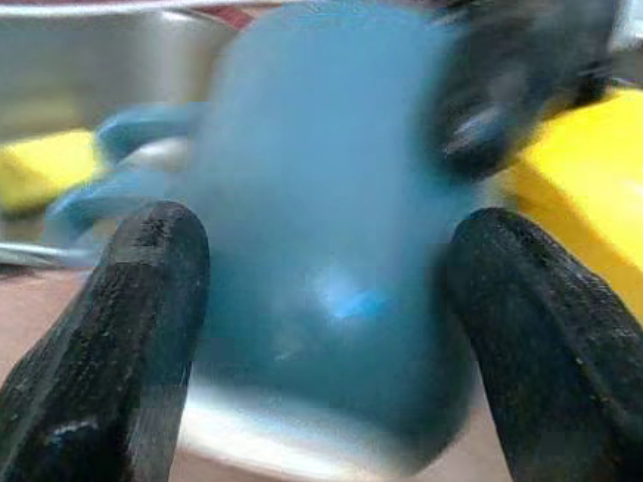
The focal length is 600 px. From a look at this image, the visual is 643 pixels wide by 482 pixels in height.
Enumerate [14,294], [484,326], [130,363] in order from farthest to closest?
1. [14,294]
2. [484,326]
3. [130,363]

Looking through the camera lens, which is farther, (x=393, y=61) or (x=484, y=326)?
(x=393, y=61)

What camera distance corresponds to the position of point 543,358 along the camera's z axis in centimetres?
7.3

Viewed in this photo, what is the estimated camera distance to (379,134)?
0.112 m

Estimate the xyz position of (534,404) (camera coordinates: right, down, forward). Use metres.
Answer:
(0.026, 0.020, 0.075)

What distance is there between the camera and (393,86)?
4.66 inches

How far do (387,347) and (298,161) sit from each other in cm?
3.7

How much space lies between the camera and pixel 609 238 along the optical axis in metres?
0.196

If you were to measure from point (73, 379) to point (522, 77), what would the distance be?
0.330 ft

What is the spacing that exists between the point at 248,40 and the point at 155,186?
0.130 feet

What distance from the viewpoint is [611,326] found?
0.069 m

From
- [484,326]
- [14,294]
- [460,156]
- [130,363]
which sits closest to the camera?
[130,363]

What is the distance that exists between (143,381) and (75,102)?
1.596ft

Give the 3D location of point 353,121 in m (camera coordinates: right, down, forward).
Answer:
(0.006, -0.023, 0.113)

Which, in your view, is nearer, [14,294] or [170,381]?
[170,381]

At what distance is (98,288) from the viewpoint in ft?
0.238

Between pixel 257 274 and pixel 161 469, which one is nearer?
pixel 161 469

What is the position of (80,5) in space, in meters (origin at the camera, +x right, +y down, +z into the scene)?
(-0.190, -0.186, 0.439)

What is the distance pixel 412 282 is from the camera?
0.103m

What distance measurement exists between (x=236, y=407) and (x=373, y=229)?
0.038 m

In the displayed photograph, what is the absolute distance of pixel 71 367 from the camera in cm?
6.2

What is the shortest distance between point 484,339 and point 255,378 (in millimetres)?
36

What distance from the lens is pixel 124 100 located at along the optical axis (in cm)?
50.9
